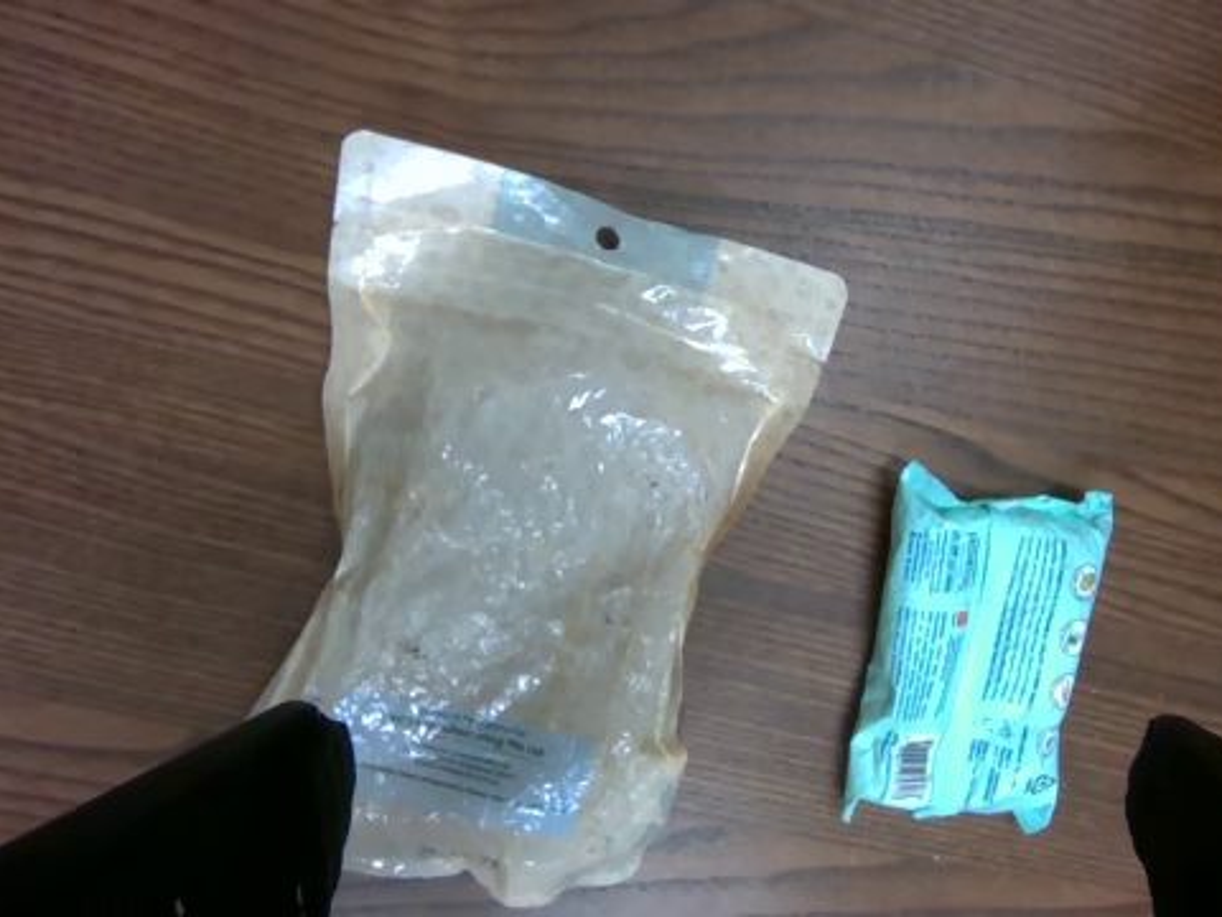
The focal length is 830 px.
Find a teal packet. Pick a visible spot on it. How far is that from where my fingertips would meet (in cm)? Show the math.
Where the fingertips would meet: at (721, 753), depth ≈ 9.5 cm
Teal packet: at (996, 559), depth ≈ 27.5 cm
Ahead = object depth - fingertip depth = 27.5 - 9.5 = 18.0 cm
Right of the fingertips ≈ 9.0 cm
Down from the fingertips ≈ -0.1 cm
Distance = √(ahead² + right² + down²) = √(18.0² + 9.0² + (-0.1)²) = 20.1 cm
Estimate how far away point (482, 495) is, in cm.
24.3
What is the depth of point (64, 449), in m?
0.26
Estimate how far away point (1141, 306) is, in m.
0.30
